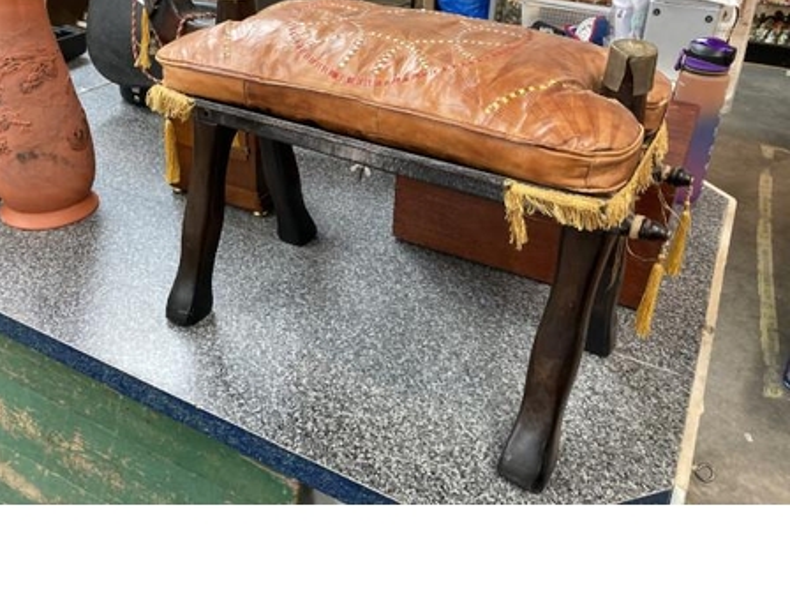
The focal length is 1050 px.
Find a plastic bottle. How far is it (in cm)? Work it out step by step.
Position in the image: (702, 99)
Opposite edges: (693, 200), (708, 37)
Span in pixels = √((708 − 693)² + (200 − 37)²) = 164 px
Actual span ≈ 23.5 cm
Distance = focal length × actual span ÷ span in pixels = 1050 × 23.5 ÷ 164 = 150.5 cm
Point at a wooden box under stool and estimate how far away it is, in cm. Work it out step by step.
Position in the image: (540, 253)
Opposite edges: (395, 235), (670, 207)
Span in pixels = √((670 − 395)² + (235 − 207)²) = 276 px
Actual span ≈ 38.3 cm
Distance = focal length × actual span ÷ span in pixels = 1050 × 38.3 ÷ 276 = 145.7 cm
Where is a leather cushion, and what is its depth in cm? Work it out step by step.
Position in the image: (425, 87)
Opposite edges: (168, 45), (651, 129)
Span in pixels = √((651 − 168)² + (129 − 45)²) = 490 px
Actual span ≈ 53.1 cm
Distance = focal length × actual span ÷ span in pixels = 1050 × 53.1 ÷ 490 = 113.8 cm
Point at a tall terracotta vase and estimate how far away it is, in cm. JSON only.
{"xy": [29, 85], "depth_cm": 144.1}
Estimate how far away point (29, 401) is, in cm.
145.3
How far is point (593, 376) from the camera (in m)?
1.298
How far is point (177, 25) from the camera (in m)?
1.518
